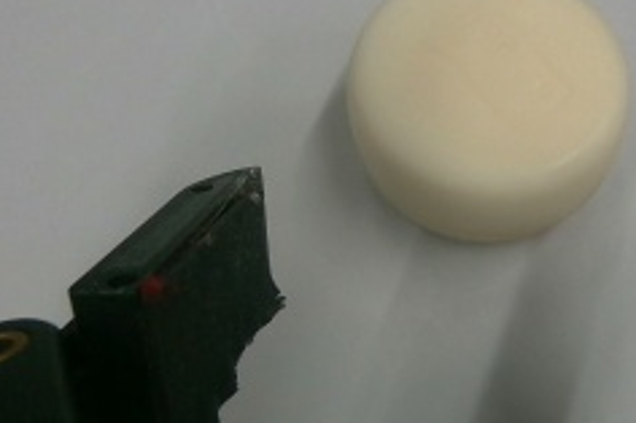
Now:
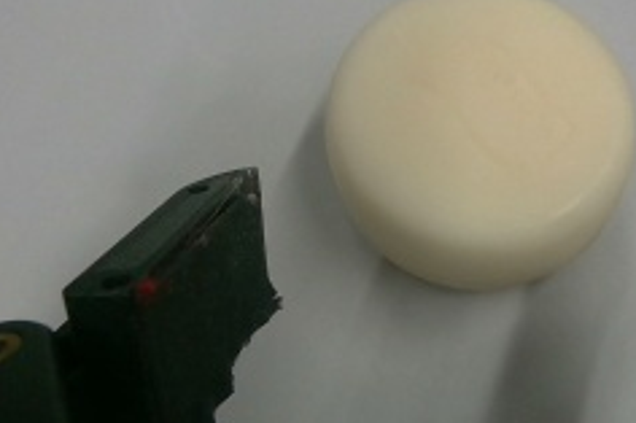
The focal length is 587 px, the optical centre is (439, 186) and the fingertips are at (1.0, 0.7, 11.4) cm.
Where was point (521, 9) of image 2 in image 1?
out of view
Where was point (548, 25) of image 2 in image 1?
out of view
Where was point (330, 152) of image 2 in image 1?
[350, 113]
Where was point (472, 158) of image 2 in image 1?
[479, 114]
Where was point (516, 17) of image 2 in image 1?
out of view
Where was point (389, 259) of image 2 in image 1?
[401, 213]
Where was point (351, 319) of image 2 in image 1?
[364, 285]
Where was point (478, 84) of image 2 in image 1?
[485, 51]
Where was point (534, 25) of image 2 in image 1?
out of view
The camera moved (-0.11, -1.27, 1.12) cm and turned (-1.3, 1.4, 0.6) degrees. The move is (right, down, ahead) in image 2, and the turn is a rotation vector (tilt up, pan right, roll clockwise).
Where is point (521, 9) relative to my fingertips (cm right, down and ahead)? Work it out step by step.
Same point in image 1: out of view, so can't triangulate
Depth: about 12.8 cm
Right of the camera = (x - centre x) * depth / focal length = (521 - 439) * 12.8 / 587 = 1.8 cm
Down from the camera = (y - centre y) * depth / focal length = (9 - 186) * 12.8 / 587 = -3.9 cm
From the fingertips = (right, down, depth) - fingertips = (1.8, -3.9, 12.8) - (1.0, 0.7, 11.4) = (0.8, -4.6, 1.4) cm
Between the fingers? no
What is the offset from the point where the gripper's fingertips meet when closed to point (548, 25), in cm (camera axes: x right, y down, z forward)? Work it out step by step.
Same point in image 1: out of view, so can't triangulate
Depth: about 12.7 cm
Right of the camera = (x - centre x) * depth / focal length = (548 - 439) * 12.7 / 587 = 2.4 cm
Down from the camera = (y - centre y) * depth / focal length = (25 - 186) * 12.7 / 587 = -3.5 cm
From the fingertips = (right, down, depth) - fingertips = (2.4, -3.5, 12.7) - (1.0, 0.7, 11.4) = (1.4, -4.2, 1.3) cm
Between the fingers? no
